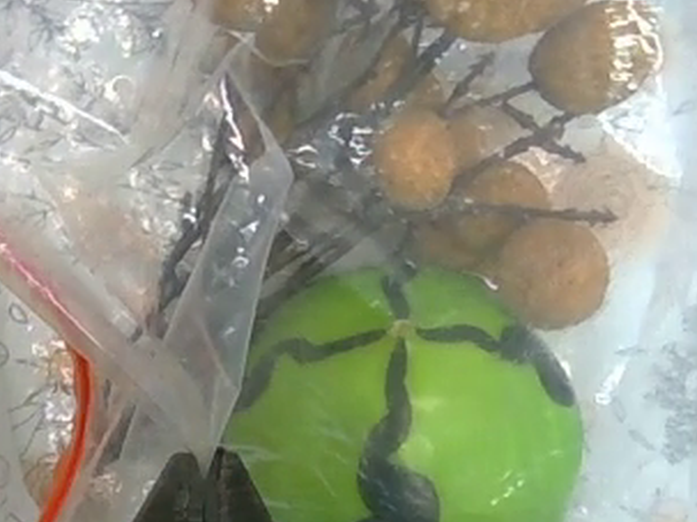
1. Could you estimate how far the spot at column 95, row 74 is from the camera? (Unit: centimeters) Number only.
23.8
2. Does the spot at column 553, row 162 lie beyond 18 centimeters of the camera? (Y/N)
Y
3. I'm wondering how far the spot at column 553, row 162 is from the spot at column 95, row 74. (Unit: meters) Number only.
0.121
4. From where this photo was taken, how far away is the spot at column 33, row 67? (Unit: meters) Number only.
0.235
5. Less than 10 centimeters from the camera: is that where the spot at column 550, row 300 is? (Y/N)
N
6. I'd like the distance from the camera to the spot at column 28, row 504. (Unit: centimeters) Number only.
24.1
